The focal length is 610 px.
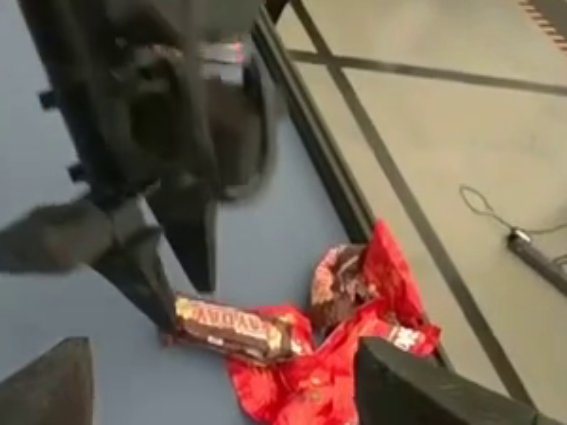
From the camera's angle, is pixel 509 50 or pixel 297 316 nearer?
pixel 297 316

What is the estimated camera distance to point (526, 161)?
8.531 ft

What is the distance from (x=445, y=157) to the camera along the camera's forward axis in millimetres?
2366

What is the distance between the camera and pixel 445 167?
2.320m

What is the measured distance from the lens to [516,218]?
2.316m

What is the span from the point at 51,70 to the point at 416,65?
2.598 m

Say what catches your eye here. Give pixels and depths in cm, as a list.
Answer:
- brown candy bar (229, 323): 39.6 cm

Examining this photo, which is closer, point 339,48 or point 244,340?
point 244,340

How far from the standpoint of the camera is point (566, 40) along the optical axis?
142.63 inches

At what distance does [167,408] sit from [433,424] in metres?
0.308

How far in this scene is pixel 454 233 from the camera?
2.099m

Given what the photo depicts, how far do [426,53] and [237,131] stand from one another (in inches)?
106.81

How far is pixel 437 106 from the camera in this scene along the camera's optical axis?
2.581 m

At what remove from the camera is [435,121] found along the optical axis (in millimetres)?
2499

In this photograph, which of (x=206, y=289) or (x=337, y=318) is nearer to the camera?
(x=206, y=289)

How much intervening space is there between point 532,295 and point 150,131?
1.976 m

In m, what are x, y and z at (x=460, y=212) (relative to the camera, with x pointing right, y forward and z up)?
(0.571, 2.188, -0.006)

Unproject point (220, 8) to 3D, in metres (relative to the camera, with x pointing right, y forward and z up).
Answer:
(-0.025, 0.238, 0.078)
